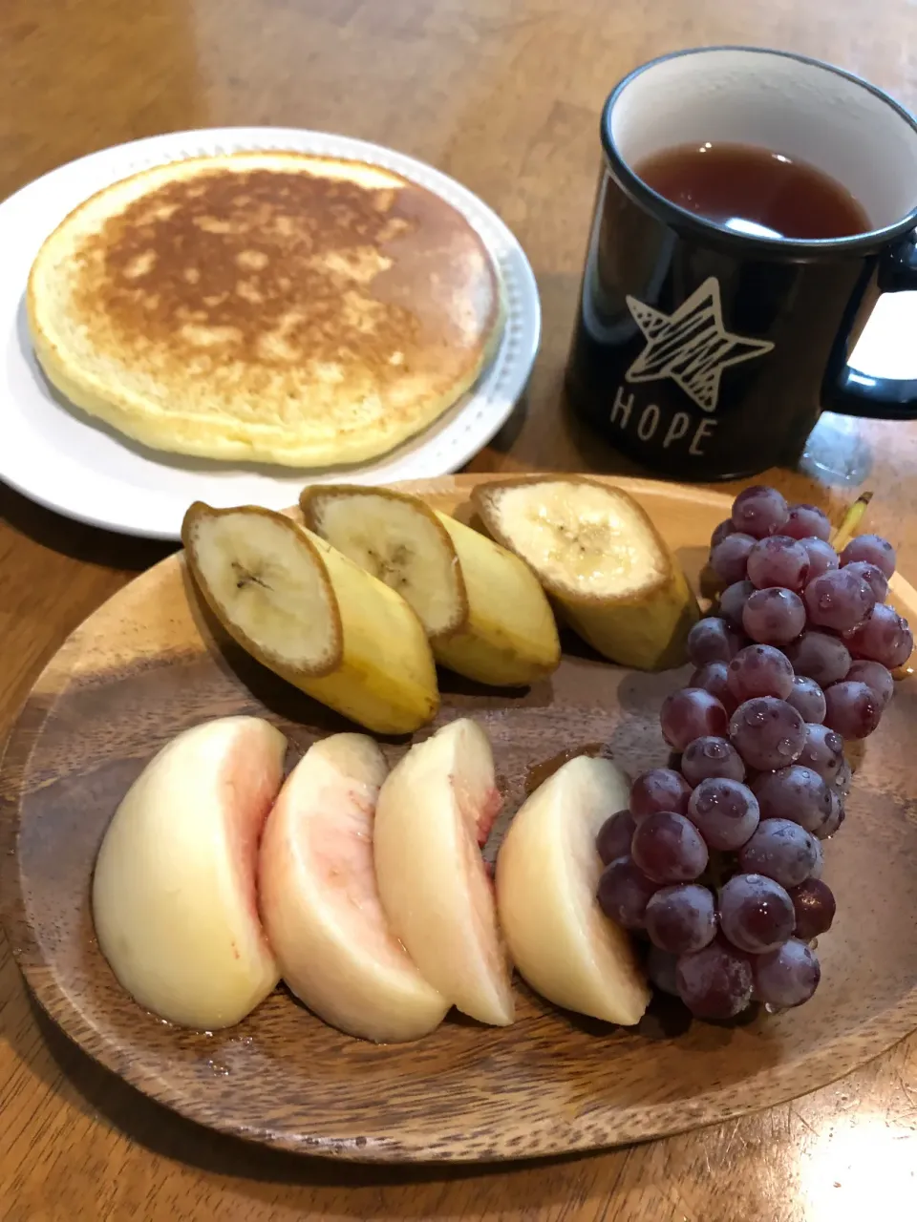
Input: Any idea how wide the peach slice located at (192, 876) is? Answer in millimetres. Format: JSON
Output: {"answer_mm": 34}
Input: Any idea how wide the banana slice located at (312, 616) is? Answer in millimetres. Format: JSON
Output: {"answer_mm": 32}
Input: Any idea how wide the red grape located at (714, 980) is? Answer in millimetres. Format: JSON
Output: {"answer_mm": 17}
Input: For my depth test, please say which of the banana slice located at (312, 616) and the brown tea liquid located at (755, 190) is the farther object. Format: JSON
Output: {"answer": "brown tea liquid"}
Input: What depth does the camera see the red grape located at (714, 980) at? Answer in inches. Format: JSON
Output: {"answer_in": 11.3}
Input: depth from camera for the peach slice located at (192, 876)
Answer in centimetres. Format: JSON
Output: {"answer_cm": 29.3}
